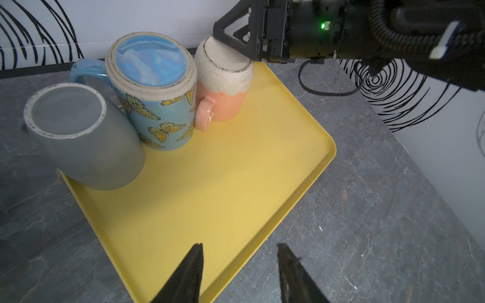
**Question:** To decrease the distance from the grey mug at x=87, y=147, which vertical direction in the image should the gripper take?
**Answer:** Up.

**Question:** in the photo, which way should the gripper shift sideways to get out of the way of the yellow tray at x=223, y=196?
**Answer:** Right.

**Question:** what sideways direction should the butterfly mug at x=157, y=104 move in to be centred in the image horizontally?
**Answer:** Right.

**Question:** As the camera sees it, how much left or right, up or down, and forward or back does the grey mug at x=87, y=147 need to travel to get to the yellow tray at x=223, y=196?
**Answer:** 10.3 cm right, 6.4 cm down, 10.9 cm forward.

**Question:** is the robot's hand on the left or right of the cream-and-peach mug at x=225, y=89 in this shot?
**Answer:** Right.

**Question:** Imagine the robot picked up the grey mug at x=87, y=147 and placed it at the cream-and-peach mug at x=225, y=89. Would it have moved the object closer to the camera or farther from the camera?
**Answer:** Farther.

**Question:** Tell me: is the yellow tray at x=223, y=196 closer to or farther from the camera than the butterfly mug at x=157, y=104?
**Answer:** Farther.

